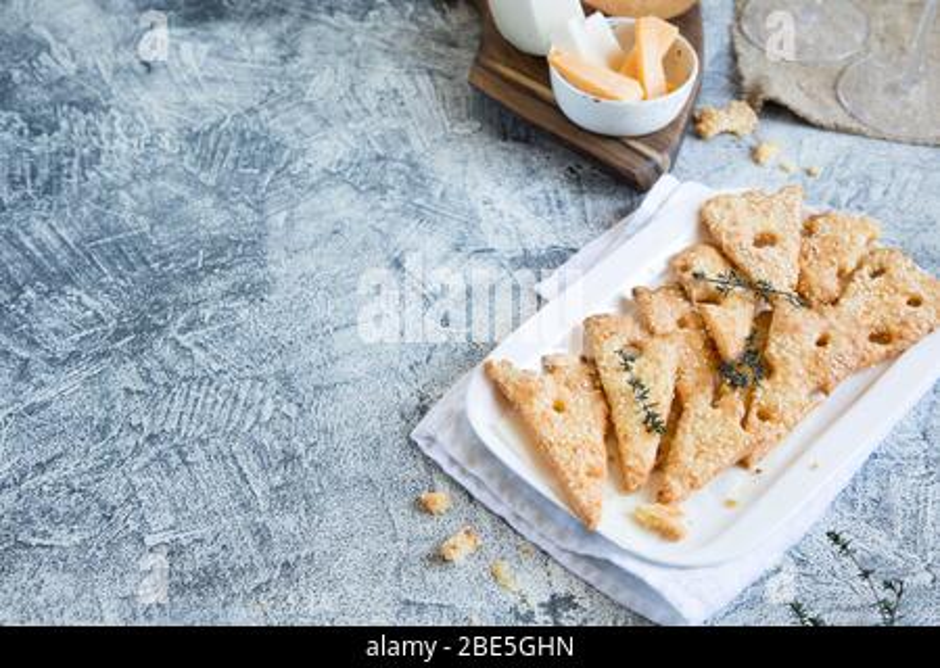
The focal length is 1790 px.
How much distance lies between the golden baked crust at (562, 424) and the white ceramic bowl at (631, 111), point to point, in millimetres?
268 mm
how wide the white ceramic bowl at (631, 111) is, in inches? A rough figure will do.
4 in
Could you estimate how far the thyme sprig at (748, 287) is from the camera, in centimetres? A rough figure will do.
110 cm
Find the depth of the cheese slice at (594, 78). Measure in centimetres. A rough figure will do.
119 cm
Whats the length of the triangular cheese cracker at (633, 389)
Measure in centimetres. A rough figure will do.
10 cm
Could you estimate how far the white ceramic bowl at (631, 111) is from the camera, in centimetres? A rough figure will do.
119 cm
